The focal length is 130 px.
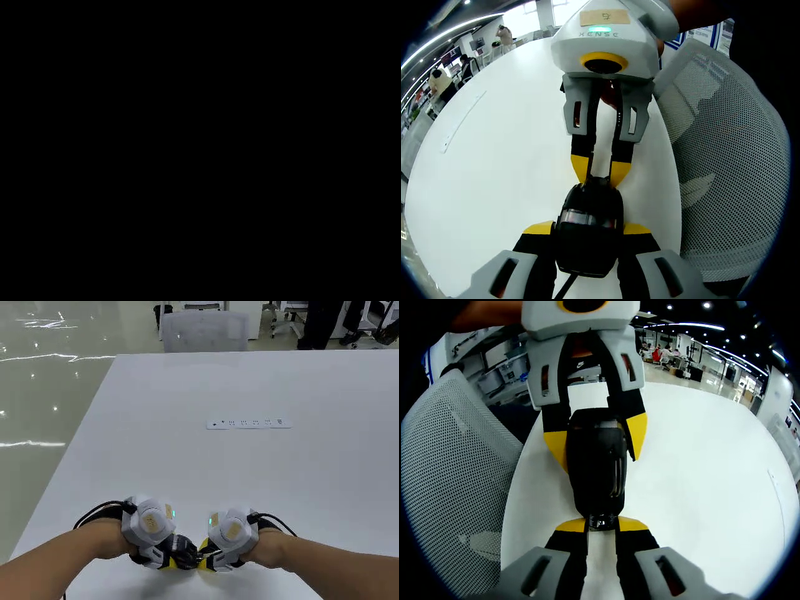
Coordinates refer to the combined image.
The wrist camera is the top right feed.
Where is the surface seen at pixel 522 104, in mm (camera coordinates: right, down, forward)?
(-171, -132, 270)

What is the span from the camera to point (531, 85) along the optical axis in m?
0.316

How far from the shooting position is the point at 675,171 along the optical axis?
180 millimetres

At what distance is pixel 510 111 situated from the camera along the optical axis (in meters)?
0.259

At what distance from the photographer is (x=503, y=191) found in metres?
0.165

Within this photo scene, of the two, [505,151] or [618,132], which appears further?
[505,151]

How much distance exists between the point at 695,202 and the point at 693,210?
0.047ft

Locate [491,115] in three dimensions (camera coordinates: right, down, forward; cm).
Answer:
(-26.7, -11.1, 26.0)

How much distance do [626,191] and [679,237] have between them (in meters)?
0.108

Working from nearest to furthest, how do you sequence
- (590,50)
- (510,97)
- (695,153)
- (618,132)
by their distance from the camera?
(590,50)
(618,132)
(695,153)
(510,97)

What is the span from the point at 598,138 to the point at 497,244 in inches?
9.15

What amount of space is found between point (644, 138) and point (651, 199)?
10.3cm

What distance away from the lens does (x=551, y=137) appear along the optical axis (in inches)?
8.41

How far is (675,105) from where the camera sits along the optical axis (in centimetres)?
23.8

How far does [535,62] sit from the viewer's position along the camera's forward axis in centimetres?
44.5

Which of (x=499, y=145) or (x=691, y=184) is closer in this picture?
(x=691, y=184)

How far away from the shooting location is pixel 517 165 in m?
0.188

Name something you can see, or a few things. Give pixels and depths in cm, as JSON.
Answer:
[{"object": "case", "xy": [588, 225], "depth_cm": 7.2}]
